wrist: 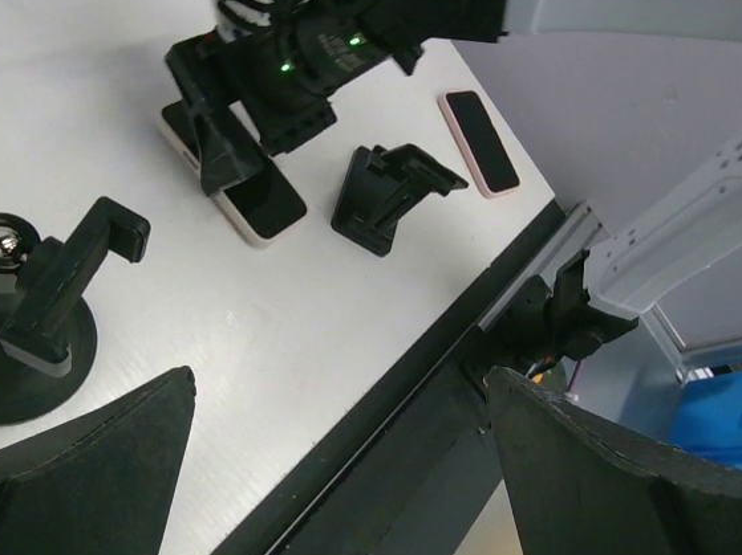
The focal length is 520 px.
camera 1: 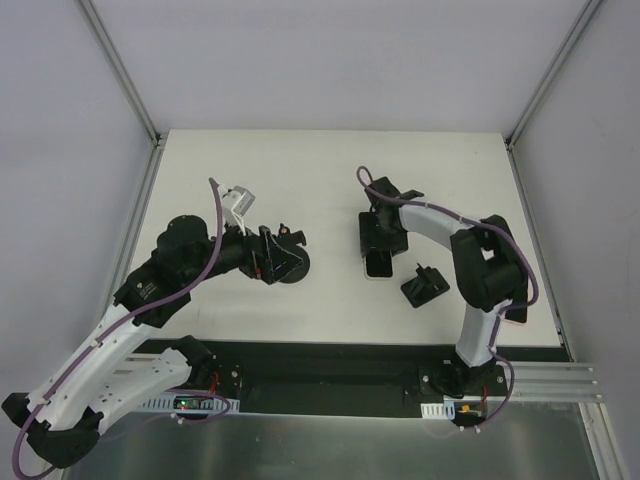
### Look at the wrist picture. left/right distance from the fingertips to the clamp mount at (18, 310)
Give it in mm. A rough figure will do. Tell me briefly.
Just about 120 mm left.

